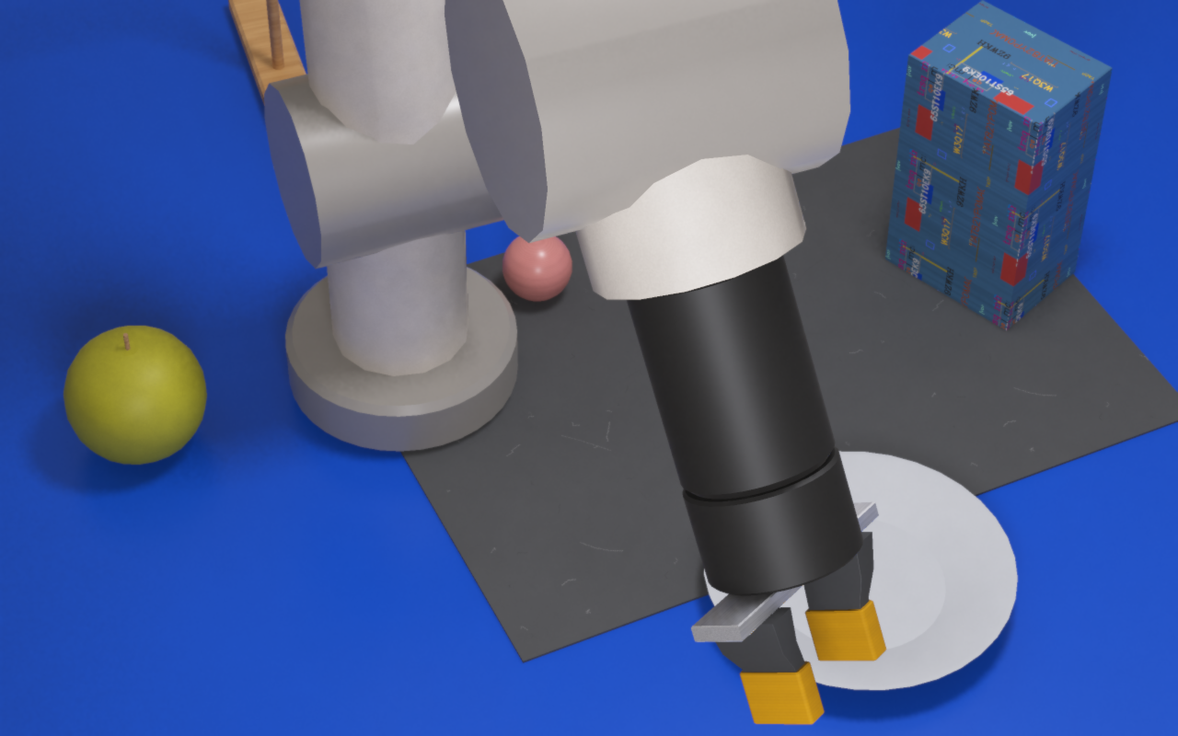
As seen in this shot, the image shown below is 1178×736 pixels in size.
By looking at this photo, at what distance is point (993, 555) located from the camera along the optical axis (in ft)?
4.514

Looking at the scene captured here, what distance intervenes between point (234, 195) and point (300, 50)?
0.465 ft

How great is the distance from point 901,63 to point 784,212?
0.833 meters

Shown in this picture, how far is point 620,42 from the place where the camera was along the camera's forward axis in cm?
82.9

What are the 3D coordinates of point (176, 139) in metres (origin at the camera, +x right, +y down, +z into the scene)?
(-0.252, -0.139, 1.630)

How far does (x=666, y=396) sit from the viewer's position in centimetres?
89.7

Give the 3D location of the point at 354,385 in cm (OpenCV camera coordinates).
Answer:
(-12.5, 1.0, 143.2)

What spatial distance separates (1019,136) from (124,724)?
556 millimetres

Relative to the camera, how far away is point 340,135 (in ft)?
4.331

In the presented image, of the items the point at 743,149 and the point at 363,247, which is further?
the point at 363,247

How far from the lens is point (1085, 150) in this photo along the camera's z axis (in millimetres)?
1469

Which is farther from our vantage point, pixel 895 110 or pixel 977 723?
pixel 895 110

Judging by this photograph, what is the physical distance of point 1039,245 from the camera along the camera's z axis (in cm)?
148.7

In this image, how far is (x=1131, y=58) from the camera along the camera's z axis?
1.690m

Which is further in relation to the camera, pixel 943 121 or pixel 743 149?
pixel 943 121

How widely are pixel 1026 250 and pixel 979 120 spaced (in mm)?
86

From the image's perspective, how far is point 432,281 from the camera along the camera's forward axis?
1.397 metres

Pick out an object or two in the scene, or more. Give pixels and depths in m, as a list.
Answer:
- ball [537, 268]: 1.501 m
